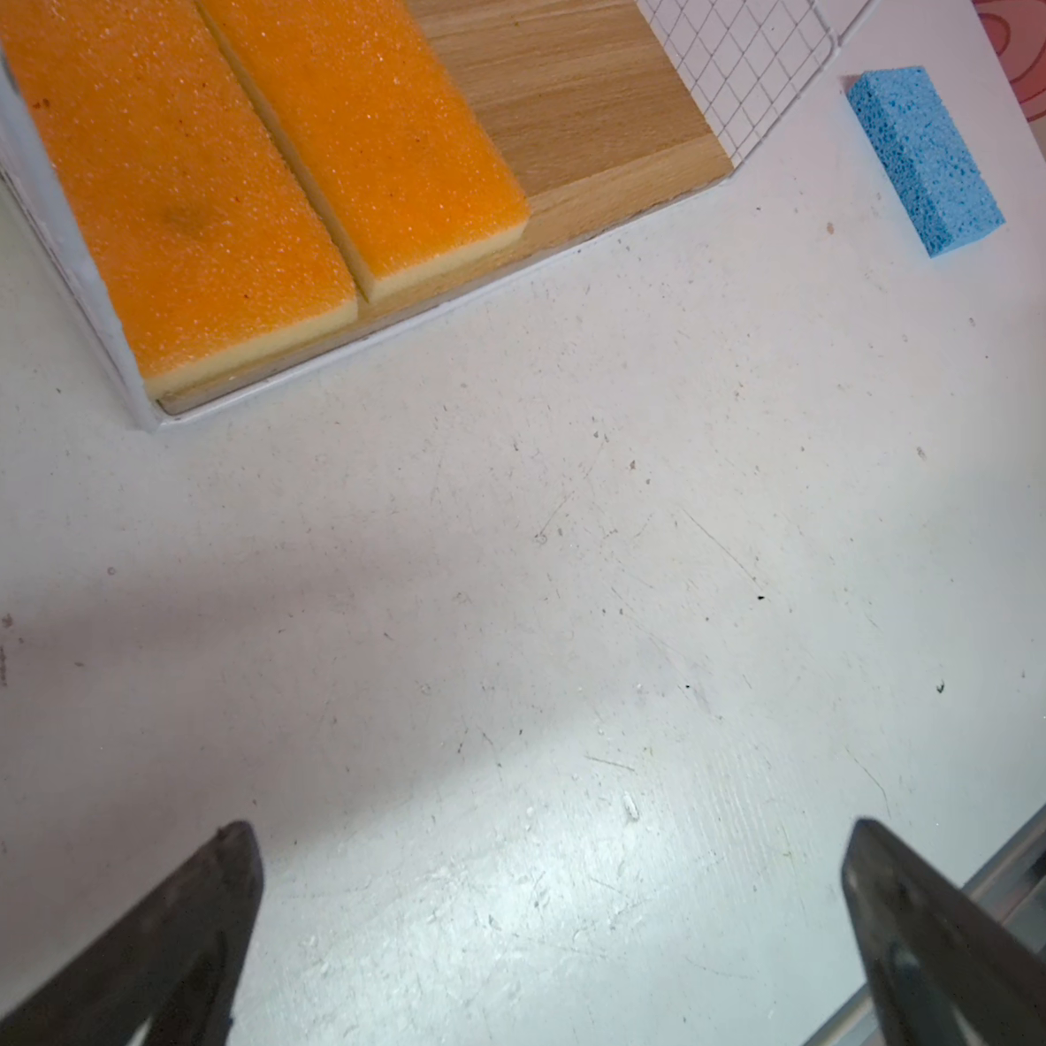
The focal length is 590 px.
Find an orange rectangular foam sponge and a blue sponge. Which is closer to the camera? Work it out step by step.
Orange rectangular foam sponge: at (412, 186), depth ≈ 20.8 cm
Blue sponge: at (954, 215), depth ≈ 39.0 cm
Comparison: 20.8 < 39.0
Answer: orange rectangular foam sponge
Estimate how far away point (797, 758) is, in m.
0.26
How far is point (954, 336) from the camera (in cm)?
38.5
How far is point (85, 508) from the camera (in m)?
0.17
